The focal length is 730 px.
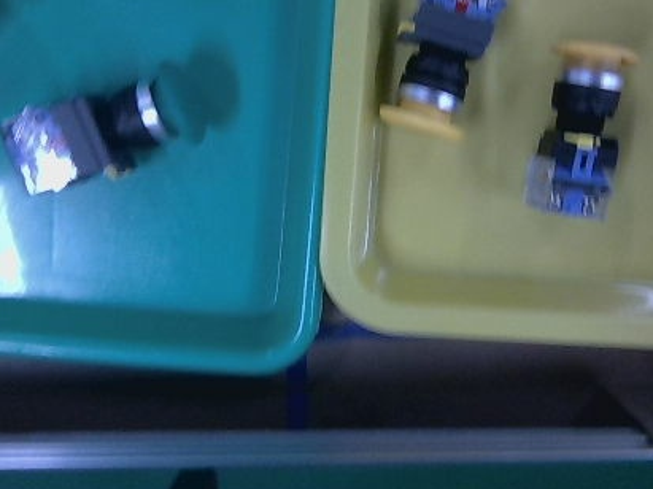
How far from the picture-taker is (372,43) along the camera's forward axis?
0.312 metres

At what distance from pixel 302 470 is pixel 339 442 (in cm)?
2.2

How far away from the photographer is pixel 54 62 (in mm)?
339

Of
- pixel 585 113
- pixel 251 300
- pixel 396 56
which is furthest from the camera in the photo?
pixel 251 300

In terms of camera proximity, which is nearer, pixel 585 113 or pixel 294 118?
pixel 585 113

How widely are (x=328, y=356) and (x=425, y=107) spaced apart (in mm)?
137

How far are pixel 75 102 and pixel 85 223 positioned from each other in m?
0.064

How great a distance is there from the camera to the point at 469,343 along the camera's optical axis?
36.7 centimetres

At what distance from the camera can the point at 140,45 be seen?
0.336 m

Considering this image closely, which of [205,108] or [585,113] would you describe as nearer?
[585,113]

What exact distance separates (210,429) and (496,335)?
0.151 m

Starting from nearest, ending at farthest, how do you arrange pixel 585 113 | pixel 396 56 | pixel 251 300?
pixel 585 113 < pixel 396 56 < pixel 251 300

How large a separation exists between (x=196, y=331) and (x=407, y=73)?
6.09 inches

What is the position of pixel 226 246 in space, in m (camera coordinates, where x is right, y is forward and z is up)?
(-0.047, 0.355, -0.001)

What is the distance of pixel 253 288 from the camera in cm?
35.9

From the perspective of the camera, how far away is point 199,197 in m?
0.350

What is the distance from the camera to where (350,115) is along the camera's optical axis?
31.2 centimetres

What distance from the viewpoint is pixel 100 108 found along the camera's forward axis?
31.9 centimetres

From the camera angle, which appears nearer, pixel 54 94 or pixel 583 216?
pixel 583 216

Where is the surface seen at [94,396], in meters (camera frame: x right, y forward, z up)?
(-0.113, 0.375, -0.074)

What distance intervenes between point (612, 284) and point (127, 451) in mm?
236

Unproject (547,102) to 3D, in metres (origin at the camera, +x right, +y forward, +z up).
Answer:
(0.104, 0.337, 0.067)

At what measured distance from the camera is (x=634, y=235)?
350mm
